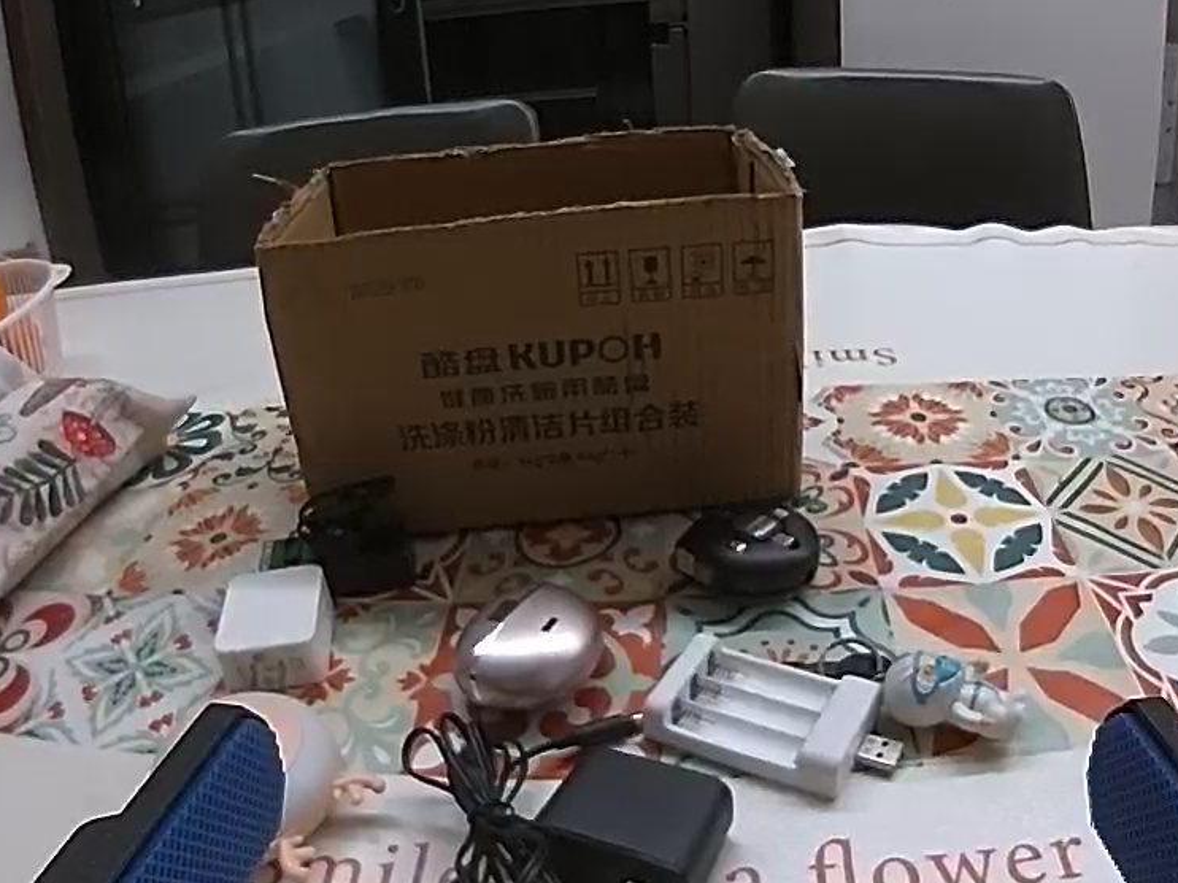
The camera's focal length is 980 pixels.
> Hey, quick one: is the cardboard box near (529, 334) or the silver mouse the smaller object in real life?
silver mouse
> quick one: does the cardboard box near (529, 334) move right or left to get to the white cube near (273, 628)?
left
> On the image's horizontal axis, does the white cube near (273, 628) fall left or right of the silver mouse?
left
